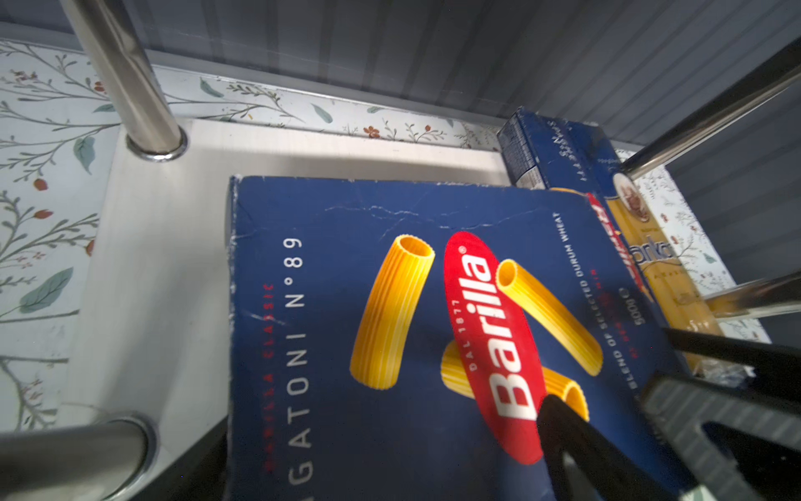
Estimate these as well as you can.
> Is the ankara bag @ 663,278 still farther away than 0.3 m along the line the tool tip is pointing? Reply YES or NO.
NO.
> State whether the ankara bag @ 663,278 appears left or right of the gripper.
Right, that's it.
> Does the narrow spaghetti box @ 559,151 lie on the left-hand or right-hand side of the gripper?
For the narrow spaghetti box @ 559,151, it's right.
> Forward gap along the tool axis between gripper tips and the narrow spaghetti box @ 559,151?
The narrow spaghetti box @ 559,151 is 0.197 m ahead.
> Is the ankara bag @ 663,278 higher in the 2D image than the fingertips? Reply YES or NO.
YES.
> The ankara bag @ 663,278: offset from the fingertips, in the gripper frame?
Measured from the fingertips in the gripper's own frame, the ankara bag @ 663,278 lies 0.238 m to the right, 0.045 m down and 0.150 m forward.
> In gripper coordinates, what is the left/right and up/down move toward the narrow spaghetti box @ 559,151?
The gripper should go 0.144 m to the right and 0.049 m up.
